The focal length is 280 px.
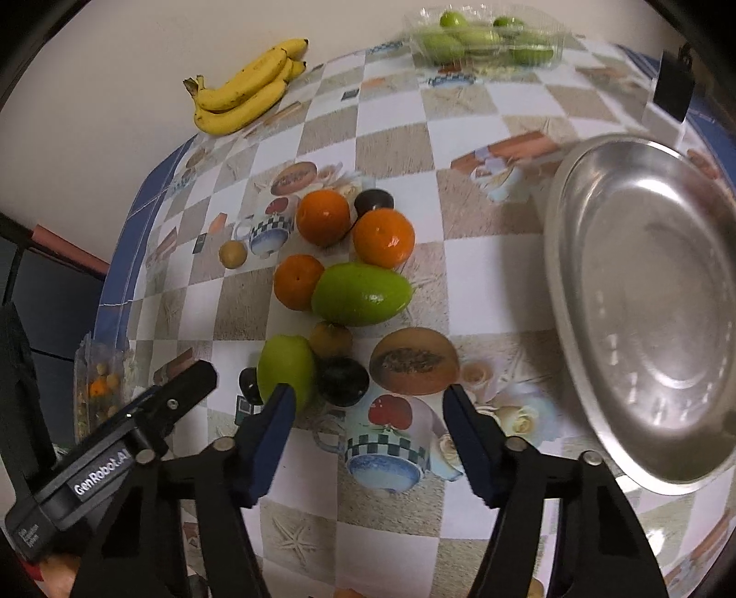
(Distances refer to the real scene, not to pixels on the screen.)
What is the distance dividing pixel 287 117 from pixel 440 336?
32.6cm

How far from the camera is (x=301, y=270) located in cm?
17.2

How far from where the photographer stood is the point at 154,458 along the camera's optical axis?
0.197 ft

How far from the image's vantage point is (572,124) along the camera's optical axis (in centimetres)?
15.0

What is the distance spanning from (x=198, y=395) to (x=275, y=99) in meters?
0.40

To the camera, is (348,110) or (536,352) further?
(348,110)

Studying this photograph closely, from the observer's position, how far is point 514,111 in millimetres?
172

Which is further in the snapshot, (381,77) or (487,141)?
(381,77)

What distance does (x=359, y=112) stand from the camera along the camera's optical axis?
0.23 meters

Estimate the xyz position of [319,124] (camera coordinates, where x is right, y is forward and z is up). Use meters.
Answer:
(-0.051, 0.250, 0.207)

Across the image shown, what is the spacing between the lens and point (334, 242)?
19.4 cm

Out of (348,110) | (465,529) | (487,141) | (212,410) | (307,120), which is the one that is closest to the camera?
(465,529)

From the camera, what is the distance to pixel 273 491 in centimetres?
17.0

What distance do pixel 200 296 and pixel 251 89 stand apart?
305 mm

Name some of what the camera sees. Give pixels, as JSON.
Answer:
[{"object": "steel tray", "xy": [644, 299]}, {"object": "black charger", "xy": [671, 85]}]

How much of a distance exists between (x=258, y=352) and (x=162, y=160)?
0.65 m

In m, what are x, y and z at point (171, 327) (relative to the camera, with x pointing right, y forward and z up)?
(-0.219, 0.263, -0.012)

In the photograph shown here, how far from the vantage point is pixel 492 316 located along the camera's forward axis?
0.490ft
